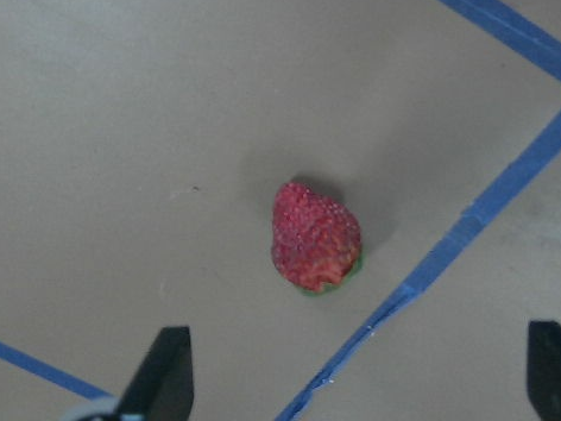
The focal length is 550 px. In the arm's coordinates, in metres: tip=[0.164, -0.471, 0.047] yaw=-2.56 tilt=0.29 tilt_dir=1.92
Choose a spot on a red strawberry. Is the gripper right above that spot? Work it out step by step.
Red strawberry: pixel (316, 233)
Going straight down, the gripper lands at: (356, 274)
Gap right in the image ~ -0.013 m
Gap up in the image ~ 0.017 m
Image right, in the arm's axes = (cos(yaw), sin(yaw)) = (cos(-2.56), sin(-2.56)) = (-0.836, -0.549)
Image up, in the arm's axes = (-sin(yaw), cos(yaw)) = (0.549, -0.836)
Move = gap right * image right + gap up * image up = -0.013 * (-0.836, -0.549) + 0.017 * (0.549, -0.836) = (0.020, -0.007) m
Target = tip + move = (0.164, -0.471) + (0.020, -0.007) = (0.184, -0.478) m
Length of the move = sqrt(0.020**2 + (-0.007)**2) = 0.021 m
Lined up (within 0.02 m)? 0.021 >= 0.02, so no
